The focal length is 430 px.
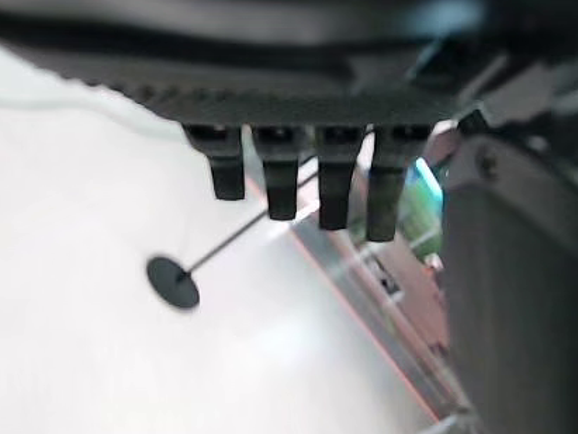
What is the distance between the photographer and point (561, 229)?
61mm

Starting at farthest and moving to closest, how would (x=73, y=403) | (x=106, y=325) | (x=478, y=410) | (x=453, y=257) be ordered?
(x=106, y=325) > (x=73, y=403) > (x=478, y=410) > (x=453, y=257)

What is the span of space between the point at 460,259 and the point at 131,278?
1272 mm

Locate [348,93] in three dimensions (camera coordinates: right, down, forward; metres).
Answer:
(0.008, -0.017, 0.060)

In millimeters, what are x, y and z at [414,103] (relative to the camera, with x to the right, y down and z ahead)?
(18, -16, 62)

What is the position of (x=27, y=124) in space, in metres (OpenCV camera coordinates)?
(-0.725, -0.253, 1.247)

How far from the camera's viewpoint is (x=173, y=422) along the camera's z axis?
1062mm

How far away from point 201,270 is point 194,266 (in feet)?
0.267

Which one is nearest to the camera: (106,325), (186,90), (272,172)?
(186,90)

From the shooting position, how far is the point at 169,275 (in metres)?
1.414

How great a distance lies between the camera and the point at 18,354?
82.6cm

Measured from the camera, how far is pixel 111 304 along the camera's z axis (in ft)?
3.669

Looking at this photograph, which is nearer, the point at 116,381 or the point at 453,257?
the point at 453,257

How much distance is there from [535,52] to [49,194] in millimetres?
1289

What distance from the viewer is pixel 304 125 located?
0.270ft

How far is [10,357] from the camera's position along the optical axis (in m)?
0.808

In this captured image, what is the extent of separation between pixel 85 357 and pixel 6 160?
53.4 cm

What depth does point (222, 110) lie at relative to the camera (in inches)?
2.77

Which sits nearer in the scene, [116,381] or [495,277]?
[495,277]

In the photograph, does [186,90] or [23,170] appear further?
[23,170]

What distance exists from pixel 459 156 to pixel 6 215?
3.751 ft

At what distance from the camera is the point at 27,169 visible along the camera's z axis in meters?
1.146
